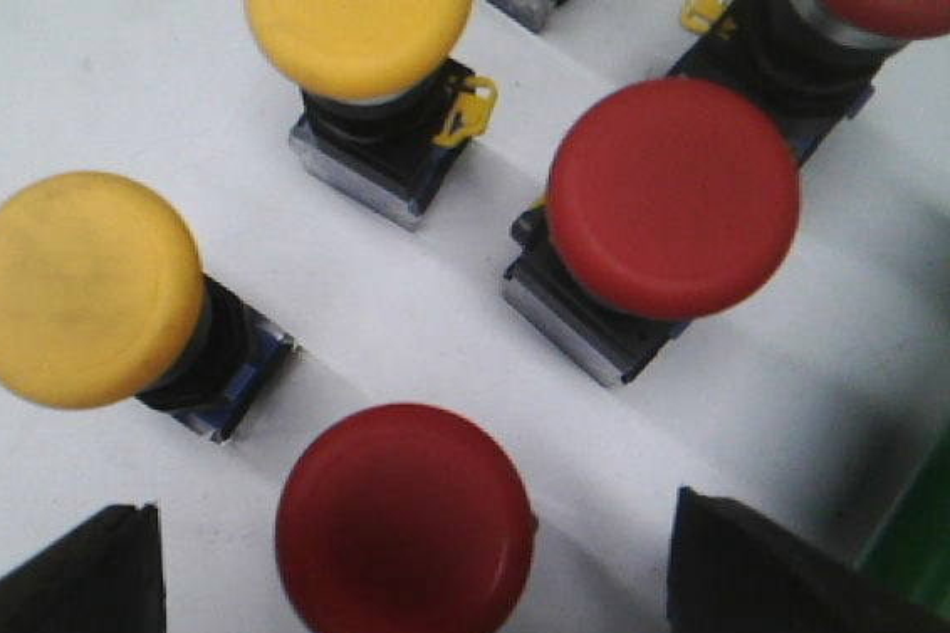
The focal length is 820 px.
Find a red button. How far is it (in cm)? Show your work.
Location: (405, 534)
Edges: (311, 630), (498, 443)
Size in pixels = sqrt((498 - 311)**2 + (630 - 443)**2) = 264 px
Physical size ~ 3.8 cm
Distance from the camera = focal length * physical size / size in pixels = 820 * 3.8 / 264 = 11.8 cm
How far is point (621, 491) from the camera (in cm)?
19.3
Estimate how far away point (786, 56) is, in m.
0.156
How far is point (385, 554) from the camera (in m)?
0.119
